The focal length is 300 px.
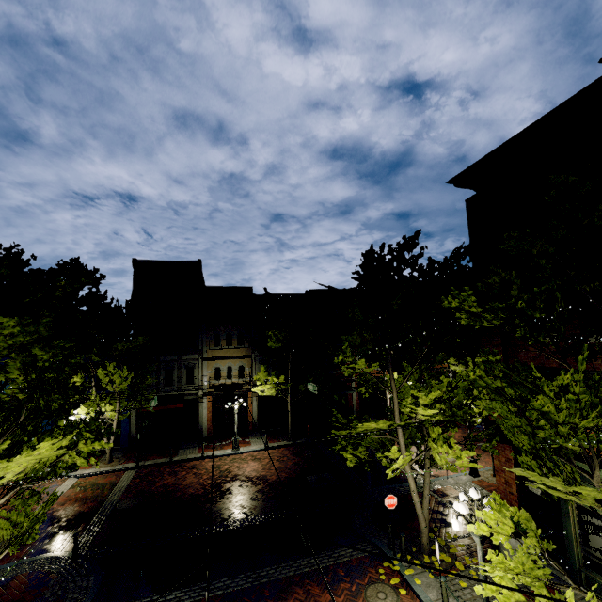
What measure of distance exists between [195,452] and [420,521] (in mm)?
15619

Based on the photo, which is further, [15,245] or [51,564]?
[51,564]

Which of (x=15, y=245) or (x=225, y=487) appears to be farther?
(x=225, y=487)

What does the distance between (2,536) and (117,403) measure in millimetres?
13478

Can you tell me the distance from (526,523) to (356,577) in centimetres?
644

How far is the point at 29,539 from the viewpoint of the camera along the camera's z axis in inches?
319

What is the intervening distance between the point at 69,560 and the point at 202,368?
47.2 feet

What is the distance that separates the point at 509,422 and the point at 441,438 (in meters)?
4.07

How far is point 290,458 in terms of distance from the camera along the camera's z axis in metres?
19.4

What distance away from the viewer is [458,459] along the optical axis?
948 centimetres

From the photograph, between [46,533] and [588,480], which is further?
[46,533]

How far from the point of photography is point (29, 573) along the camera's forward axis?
1060cm

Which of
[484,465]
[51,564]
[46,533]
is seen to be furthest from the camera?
[484,465]

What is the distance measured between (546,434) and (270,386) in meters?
17.7

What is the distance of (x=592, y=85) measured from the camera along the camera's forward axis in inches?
309

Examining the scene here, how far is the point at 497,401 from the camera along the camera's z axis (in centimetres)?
588

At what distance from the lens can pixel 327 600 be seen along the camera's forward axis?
8.99 m

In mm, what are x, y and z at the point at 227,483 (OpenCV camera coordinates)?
(-4059, 10006, 16547)

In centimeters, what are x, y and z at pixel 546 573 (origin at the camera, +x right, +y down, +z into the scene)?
(436, 482, 533)

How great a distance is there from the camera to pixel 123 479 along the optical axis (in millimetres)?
17547

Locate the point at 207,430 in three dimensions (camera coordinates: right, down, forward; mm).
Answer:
(-7579, 10474, 24375)

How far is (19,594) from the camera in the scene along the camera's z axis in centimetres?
966

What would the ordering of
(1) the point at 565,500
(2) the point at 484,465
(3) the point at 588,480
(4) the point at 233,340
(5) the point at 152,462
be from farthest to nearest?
1. (4) the point at 233,340
2. (5) the point at 152,462
3. (2) the point at 484,465
4. (3) the point at 588,480
5. (1) the point at 565,500
